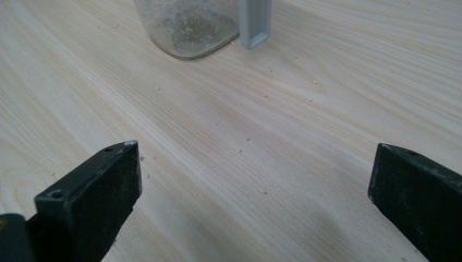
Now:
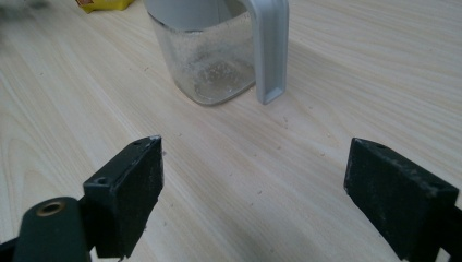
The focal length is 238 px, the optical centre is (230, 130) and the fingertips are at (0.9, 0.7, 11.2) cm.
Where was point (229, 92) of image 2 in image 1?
[209, 44]
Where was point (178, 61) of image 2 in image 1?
[152, 17]
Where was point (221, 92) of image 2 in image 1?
[201, 44]
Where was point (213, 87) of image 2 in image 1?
[192, 40]
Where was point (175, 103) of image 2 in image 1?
[152, 58]
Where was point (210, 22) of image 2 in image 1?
out of view
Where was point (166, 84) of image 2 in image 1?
[140, 41]
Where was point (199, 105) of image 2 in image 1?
[178, 59]
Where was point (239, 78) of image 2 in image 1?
[219, 28]
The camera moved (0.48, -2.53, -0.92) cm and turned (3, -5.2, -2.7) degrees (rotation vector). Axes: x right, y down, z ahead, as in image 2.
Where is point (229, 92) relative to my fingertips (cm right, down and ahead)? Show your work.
Same point in image 1: (209, 44)
Lens distortion: small
Corrected for the turn = (209, 44) rotated by (-3, 5.2, 2.7) degrees = (235, 58)
Parallax in y = 58 - 92 = -34 px
Pixels from centre = 58 - 130 = -72 px
Depth = (focal length * move down - pixels from centre * move ahead) / parallax = (238 * (-2.53) - (-72) * (-0.92)) / (-34) = (-602.14 - 66.24) / (-34) = -668.38 / (-34) = 19.7 cm
Right of the camera = (x - centre x) * depth / focal length = (229 - 230) * 19.7 / 238 = -0.1 cm
Down from the camera = (y - centre y) * depth / focal length = (92 - 130) * 19.7 / 238 = -3.1 cm
From the fingertips = (right, down, depth) - fingertips = (-0.1, -3.1, 19.7) - (0.9, 0.7, 11.2) = (-1.0, -3.8, 8.5) cm
Between the fingers? no
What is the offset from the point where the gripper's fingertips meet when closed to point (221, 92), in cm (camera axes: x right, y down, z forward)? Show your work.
Same point in image 1: (201, 44)
Lens distortion: small
Corrected for the turn = (201, 44) rotated by (-3, 5.2, 2.7) degrees = (227, 58)
Parallax in y = 58 - 92 = -34 px
Pixels from centre = 58 - 130 = -72 px
Depth = (focal length * move down - pixels from centre * move ahead) / parallax = (238 * (-2.53) - (-72) * (-0.92)) / (-34) = (-602.14 - 66.24) / (-34) = -668.38 / (-34) = 19.7 cm
Right of the camera = (x - centre x) * depth / focal length = (221 - 230) * 19.7 / 238 = -0.7 cm
Down from the camera = (y - centre y) * depth / focal length = (92 - 130) * 19.7 / 238 = -3.1 cm
From the fingertips = (right, down, depth) - fingertips = (-0.7, -3.1, 19.7) - (0.9, 0.7, 11.2) = (-1.6, -3.8, 8.5) cm
Between the fingers? no
